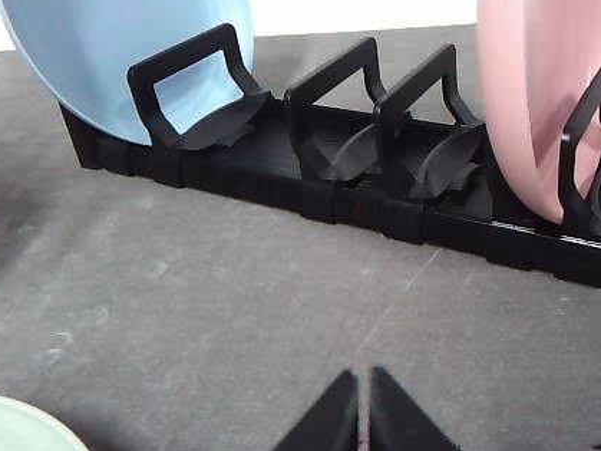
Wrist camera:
black dish rack in frame: true
blue plate visible: true
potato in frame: false
